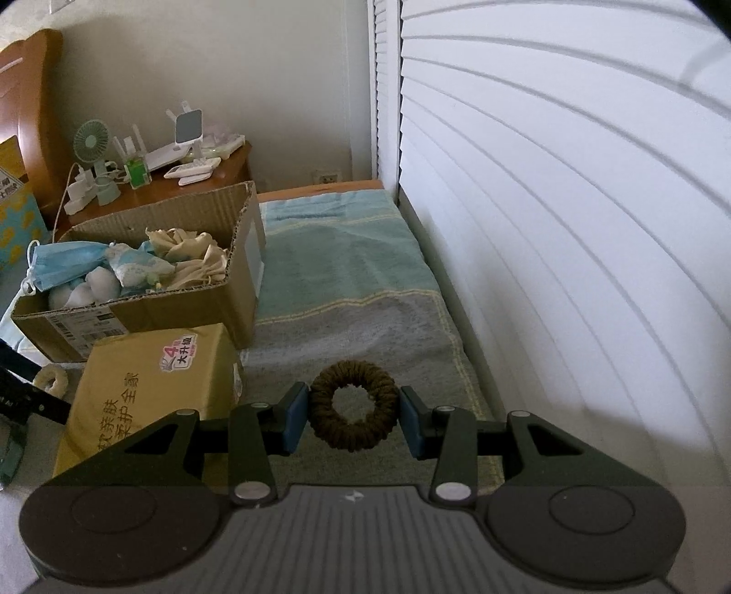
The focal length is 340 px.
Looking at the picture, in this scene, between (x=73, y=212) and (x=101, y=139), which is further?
(x=73, y=212)

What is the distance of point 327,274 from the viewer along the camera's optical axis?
288mm

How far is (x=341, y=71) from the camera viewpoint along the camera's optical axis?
0.721m

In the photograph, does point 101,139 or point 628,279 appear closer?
point 628,279

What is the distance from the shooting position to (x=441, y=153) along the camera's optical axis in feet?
0.879

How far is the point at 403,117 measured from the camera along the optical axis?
369 mm

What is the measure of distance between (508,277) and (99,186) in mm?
864

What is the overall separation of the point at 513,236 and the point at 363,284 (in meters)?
0.130

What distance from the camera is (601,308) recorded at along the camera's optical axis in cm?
10.9

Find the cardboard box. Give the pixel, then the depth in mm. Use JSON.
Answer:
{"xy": [182, 306], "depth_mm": 196}

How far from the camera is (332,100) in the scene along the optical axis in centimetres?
77.8

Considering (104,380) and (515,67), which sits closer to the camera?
(515,67)

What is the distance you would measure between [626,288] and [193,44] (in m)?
0.991

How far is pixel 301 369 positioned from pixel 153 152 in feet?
2.848

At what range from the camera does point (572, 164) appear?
0.112 m

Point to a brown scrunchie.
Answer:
[352,411]

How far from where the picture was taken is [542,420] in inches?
3.17

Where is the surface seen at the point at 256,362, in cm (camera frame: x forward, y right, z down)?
(22.6, -6.6, 3.4)

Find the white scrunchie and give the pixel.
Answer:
(50,381)

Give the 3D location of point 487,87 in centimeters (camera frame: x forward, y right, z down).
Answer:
(16.3, 8.2, -13.8)

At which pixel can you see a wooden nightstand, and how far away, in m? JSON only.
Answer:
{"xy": [150, 192], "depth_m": 0.631}

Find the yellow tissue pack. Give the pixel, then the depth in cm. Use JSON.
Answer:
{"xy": [150, 388], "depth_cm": 14.5}
